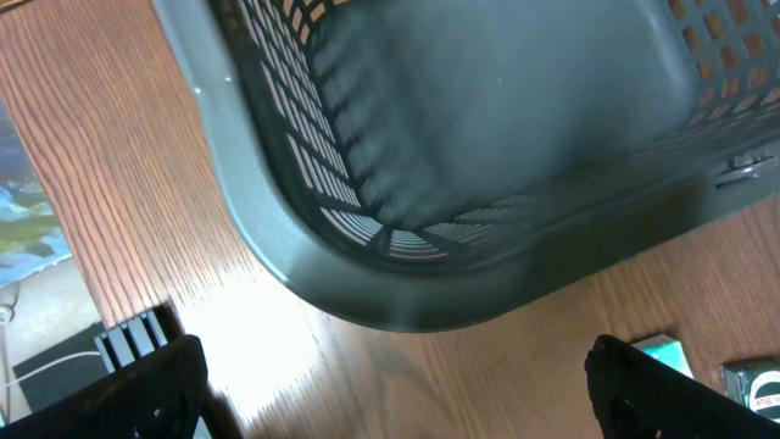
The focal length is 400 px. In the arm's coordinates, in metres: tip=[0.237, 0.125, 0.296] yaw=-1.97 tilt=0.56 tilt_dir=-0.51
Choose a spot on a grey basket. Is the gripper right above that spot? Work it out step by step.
Grey basket: pixel (488, 146)
Spot straight below the gripper: (379, 324)
Gap right in the picture ≈ 0.119 m
Gap up in the picture ≈ 0.142 m
Picture right, in the arm's axes = (cos(yaw), sin(yaw)) = (cos(-1.97), sin(-1.97)) = (-0.389, -0.921)
Picture up, in the arm's axes = (-sin(yaw), cos(yaw)) = (0.921, -0.389)
Move = gap right · picture right + gap up · picture up = 0.119 · (-0.389, -0.921) + 0.142 · (0.921, -0.389) = (0.084, -0.165) m
Target = tip + move = (0.237, 0.125) + (0.084, -0.165) = (0.321, -0.040) m
Length of the move = √(0.084² + (-0.165)²) = 0.185 m
Lined up (within 0.02 m)? 0.185 ≥ 0.02, so no
